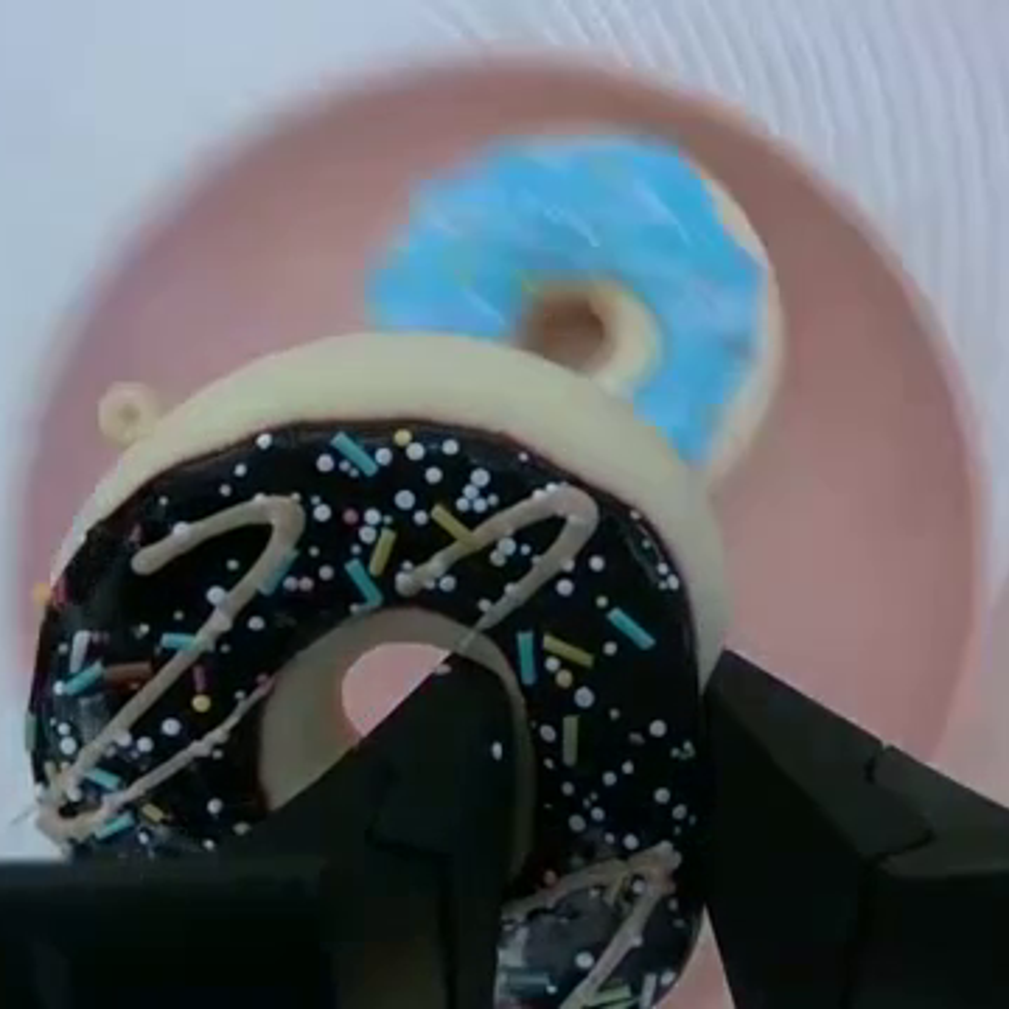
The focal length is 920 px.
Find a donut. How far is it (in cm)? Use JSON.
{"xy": [575, 228], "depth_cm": 16.4}
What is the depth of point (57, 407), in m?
0.222
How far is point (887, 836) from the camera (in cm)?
6.1
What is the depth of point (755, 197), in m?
0.168
